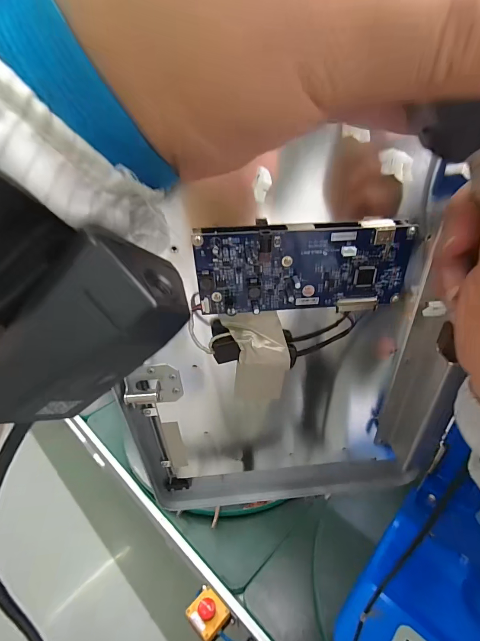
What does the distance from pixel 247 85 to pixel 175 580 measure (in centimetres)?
158.0

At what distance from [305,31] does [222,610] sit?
0.947 m

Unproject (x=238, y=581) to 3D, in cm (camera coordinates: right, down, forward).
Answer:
(-0.4, 62.3, 73.8)

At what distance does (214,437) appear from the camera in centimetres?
63.9

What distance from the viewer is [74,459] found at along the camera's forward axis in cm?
162.3

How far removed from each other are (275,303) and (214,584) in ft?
2.579

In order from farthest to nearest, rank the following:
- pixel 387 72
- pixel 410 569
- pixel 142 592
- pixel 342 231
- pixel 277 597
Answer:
1. pixel 142 592
2. pixel 277 597
3. pixel 410 569
4. pixel 342 231
5. pixel 387 72

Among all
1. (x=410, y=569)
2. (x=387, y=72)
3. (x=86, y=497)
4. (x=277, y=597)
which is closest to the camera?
(x=387, y=72)

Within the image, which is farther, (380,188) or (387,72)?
(380,188)

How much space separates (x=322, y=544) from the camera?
0.740 m

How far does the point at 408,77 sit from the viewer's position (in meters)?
0.086

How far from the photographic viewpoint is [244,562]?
769 mm

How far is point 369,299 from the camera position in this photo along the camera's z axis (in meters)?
0.278

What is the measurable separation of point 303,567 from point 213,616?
0.227 meters

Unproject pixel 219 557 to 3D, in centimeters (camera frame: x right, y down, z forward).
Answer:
(-5.0, 59.0, 78.0)

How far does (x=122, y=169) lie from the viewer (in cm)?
10.4

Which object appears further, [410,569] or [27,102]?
[410,569]

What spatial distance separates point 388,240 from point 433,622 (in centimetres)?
74.1

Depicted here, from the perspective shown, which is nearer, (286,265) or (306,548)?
(286,265)

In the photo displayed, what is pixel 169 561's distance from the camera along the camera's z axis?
127.4 centimetres

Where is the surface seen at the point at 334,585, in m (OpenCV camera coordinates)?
(0.210, 0.589, 0.671)

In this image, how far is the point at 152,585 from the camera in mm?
1252

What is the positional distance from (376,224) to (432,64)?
0.178 m
